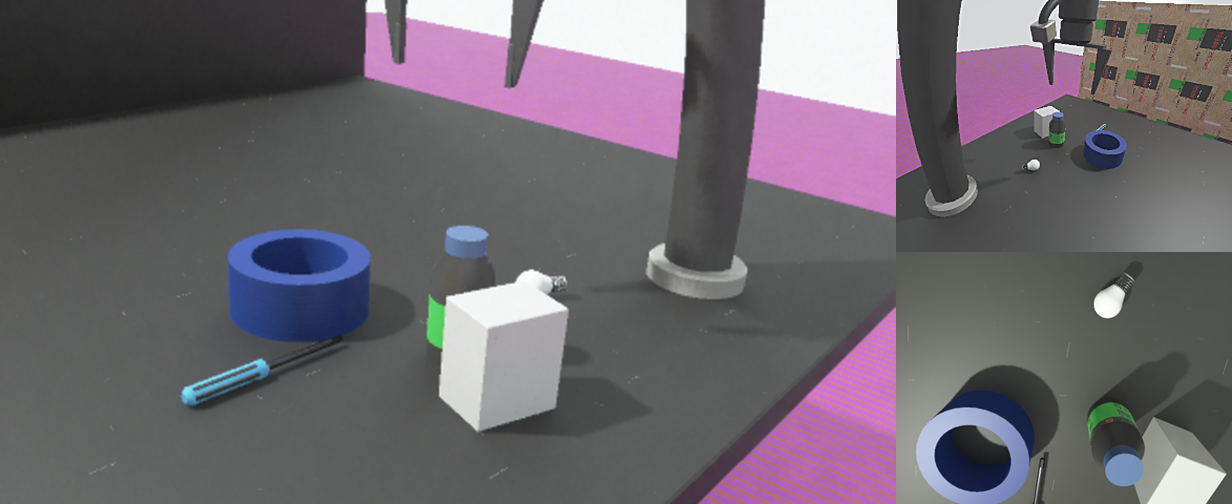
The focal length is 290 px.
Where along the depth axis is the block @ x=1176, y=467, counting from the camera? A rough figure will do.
~255 millimetres.

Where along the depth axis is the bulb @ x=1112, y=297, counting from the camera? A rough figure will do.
~264 millimetres.

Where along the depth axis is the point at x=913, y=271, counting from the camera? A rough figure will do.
~284 millimetres.

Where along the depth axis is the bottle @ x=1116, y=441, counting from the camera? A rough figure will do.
~243 millimetres.

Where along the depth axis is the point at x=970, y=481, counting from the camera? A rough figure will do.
~315 millimetres.

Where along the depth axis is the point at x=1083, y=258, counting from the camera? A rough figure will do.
~278 millimetres.

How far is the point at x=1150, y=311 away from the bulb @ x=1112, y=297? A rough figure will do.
~51 millimetres.

